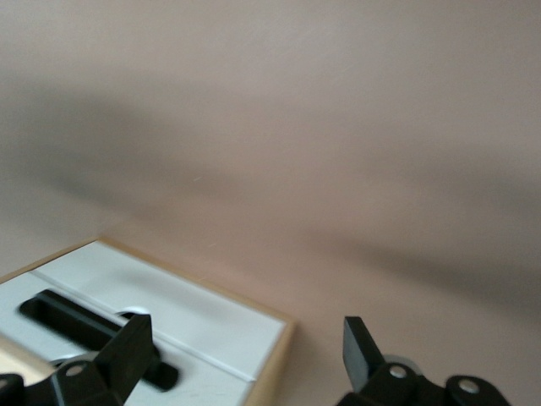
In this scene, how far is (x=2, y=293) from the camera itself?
0.363m

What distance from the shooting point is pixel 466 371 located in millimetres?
359

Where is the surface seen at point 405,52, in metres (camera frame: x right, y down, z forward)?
(0.120, -0.137, 0.294)

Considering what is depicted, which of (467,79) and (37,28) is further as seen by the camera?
(37,28)

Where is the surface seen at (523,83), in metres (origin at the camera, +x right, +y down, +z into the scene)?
(0.209, -0.101, 0.270)

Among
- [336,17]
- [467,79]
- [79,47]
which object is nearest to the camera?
[467,79]

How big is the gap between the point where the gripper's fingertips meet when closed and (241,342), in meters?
0.230

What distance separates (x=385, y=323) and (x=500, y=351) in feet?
0.380

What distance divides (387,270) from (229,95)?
0.864 feet

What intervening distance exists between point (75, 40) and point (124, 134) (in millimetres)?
134

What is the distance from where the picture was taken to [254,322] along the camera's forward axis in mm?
403

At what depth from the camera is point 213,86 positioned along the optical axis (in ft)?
1.223

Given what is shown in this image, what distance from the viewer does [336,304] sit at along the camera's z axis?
396mm

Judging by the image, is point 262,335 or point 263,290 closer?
point 262,335

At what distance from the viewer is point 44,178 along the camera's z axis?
0.528m

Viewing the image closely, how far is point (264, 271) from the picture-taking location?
422 millimetres

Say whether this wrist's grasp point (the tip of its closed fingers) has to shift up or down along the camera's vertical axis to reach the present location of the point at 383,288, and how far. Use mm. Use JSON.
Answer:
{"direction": "down", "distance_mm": 35}

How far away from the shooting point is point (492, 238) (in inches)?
12.29

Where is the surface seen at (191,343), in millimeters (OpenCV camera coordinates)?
(-89, 152, 355)

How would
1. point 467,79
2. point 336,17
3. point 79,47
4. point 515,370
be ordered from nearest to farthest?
point 467,79, point 336,17, point 515,370, point 79,47

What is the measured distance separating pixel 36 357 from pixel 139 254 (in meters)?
0.203

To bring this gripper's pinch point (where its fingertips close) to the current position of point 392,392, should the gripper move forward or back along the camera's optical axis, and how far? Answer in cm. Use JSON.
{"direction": "back", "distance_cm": 7.0}

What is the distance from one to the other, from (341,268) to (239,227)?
0.134 meters

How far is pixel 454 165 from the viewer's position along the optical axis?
1.004 ft

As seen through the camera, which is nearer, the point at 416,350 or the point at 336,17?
the point at 336,17

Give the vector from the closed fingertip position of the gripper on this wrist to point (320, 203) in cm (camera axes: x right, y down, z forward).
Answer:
(6.5, -6.1, 20.3)

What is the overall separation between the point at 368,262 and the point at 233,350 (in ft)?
0.585
